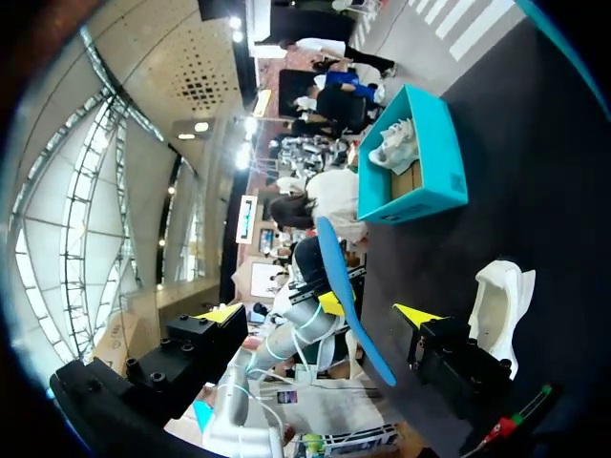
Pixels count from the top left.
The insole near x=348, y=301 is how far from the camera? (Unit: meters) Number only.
0.207

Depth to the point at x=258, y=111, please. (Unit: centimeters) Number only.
507.8

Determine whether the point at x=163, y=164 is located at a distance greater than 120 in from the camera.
Yes

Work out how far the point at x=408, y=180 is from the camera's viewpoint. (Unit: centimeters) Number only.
60.6

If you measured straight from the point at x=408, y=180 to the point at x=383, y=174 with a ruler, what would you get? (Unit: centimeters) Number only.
13.6

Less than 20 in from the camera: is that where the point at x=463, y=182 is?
Yes

